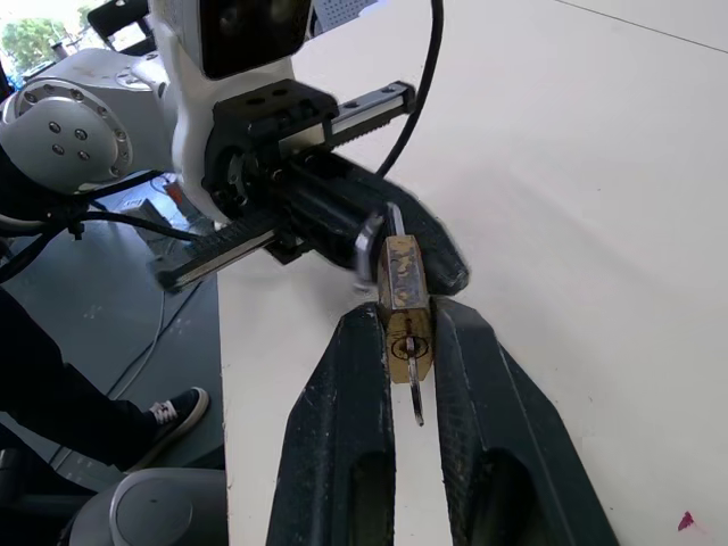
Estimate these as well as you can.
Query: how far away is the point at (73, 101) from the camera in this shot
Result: roughly 0.206 m
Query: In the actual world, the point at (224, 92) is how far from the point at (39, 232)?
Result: roughly 0.171 m
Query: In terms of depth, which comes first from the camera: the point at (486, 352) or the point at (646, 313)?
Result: the point at (486, 352)
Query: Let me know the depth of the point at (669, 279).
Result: roughly 0.195 m
